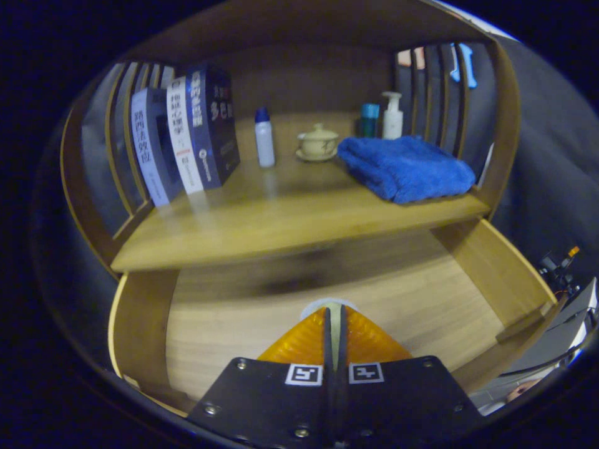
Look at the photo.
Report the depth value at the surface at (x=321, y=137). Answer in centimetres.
33.5 centimetres
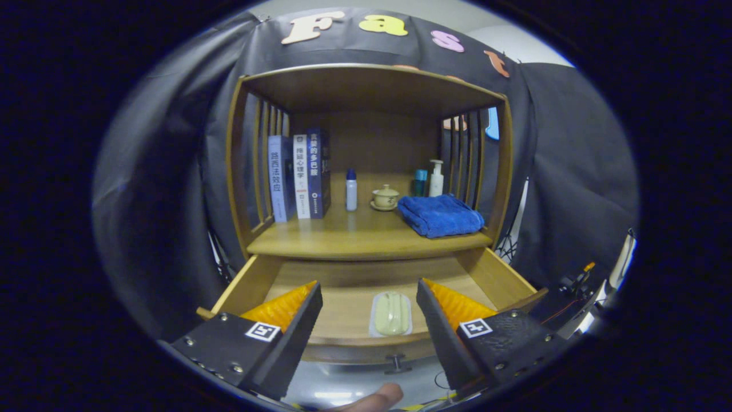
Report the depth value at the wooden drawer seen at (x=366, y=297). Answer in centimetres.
34.6 centimetres
